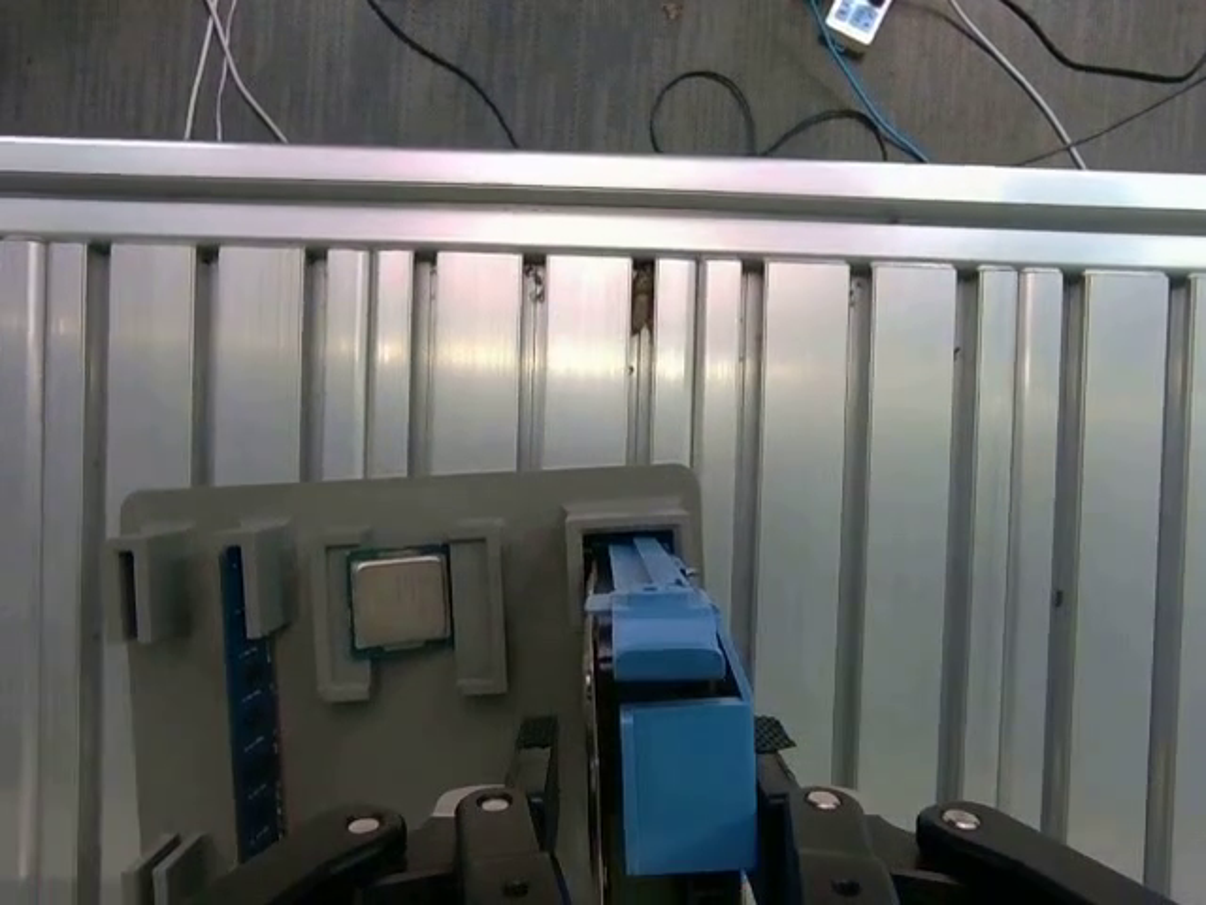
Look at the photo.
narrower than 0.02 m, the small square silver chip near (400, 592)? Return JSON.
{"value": false}
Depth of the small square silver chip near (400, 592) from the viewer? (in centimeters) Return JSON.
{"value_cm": 25.4}
